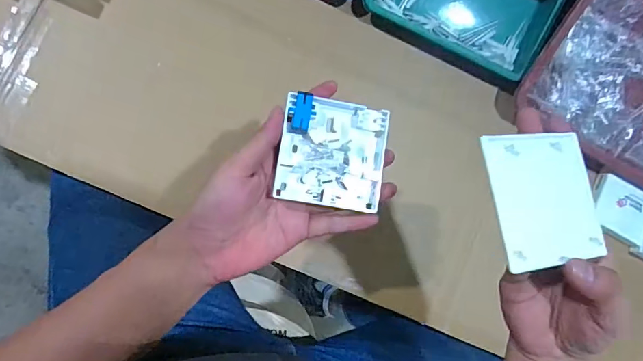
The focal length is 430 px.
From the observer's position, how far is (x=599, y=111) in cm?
57.4

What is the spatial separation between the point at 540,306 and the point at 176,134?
1.635 feet

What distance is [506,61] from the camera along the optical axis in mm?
577

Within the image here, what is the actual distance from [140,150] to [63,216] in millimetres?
124

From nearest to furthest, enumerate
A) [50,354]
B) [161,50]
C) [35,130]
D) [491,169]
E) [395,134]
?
1. [491,169]
2. [50,354]
3. [35,130]
4. [161,50]
5. [395,134]

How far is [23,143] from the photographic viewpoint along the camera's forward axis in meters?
0.512

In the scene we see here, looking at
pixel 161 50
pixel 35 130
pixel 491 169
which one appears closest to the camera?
pixel 491 169

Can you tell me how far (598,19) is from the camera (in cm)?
54.9

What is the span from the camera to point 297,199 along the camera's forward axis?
1.166ft

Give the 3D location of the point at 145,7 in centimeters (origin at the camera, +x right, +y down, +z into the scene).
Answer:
(-22.4, -22.0, 54.8)

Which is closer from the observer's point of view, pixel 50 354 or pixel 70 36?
pixel 50 354

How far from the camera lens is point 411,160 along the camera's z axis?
62.5 cm

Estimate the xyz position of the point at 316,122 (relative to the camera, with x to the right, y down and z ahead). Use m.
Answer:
(-0.004, -0.048, 0.360)

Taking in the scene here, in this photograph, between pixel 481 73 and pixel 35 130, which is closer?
pixel 35 130

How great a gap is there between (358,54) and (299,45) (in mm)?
90

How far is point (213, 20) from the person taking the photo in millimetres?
596

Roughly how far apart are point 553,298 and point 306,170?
0.689 ft

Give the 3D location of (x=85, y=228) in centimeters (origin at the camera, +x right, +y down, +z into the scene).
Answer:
(-28.5, 5.8, 51.9)

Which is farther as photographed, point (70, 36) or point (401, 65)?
point (401, 65)

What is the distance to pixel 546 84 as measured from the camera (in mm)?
582

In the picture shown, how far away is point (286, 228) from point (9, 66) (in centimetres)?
41.3

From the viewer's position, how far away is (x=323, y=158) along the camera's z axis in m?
0.358

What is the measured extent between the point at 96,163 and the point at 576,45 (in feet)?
2.080
